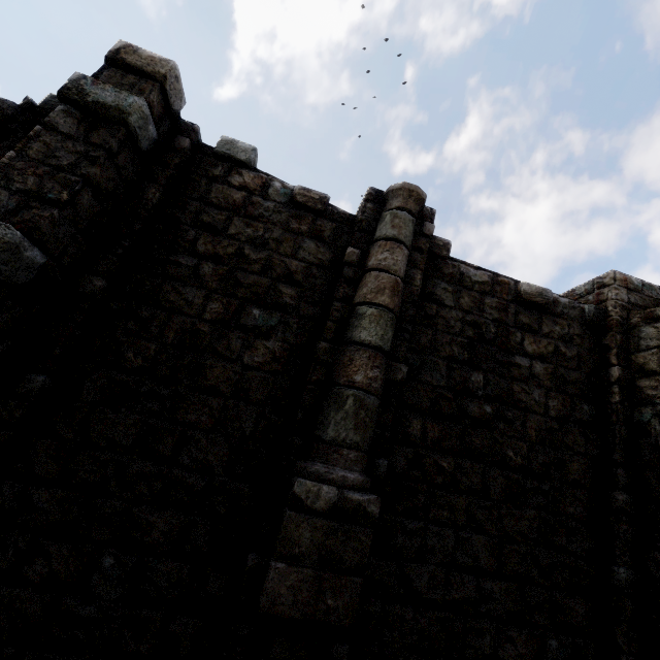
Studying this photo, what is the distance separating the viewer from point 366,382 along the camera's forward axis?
14.1ft

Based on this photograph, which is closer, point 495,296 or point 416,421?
point 416,421

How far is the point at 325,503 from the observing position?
3.58 m

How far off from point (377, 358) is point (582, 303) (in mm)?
4622

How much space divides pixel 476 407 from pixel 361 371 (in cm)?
221

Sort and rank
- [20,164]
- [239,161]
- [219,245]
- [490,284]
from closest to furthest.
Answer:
[20,164]
[219,245]
[239,161]
[490,284]

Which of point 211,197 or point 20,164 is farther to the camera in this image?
point 211,197

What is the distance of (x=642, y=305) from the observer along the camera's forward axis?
20.4 feet

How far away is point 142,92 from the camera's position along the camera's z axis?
4418 millimetres

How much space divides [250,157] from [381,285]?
3.26 metres

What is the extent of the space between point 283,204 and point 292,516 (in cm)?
464

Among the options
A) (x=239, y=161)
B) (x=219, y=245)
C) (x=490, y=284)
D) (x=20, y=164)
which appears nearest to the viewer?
(x=20, y=164)

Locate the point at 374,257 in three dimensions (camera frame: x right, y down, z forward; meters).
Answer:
(0.69, -1.12, 5.10)

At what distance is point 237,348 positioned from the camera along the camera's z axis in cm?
471

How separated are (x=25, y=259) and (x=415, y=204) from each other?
5.23 metres

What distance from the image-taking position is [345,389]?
13.9 ft

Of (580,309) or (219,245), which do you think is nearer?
(219,245)

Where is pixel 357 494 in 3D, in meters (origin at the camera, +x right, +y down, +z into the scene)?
(0.31, 1.84, 3.69)

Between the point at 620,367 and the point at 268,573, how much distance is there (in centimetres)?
627

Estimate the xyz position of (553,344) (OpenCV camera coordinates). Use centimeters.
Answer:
(397, 27, 588)

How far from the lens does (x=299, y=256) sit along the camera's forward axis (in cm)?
538

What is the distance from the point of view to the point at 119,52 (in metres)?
4.46

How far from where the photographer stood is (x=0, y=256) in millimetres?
3068
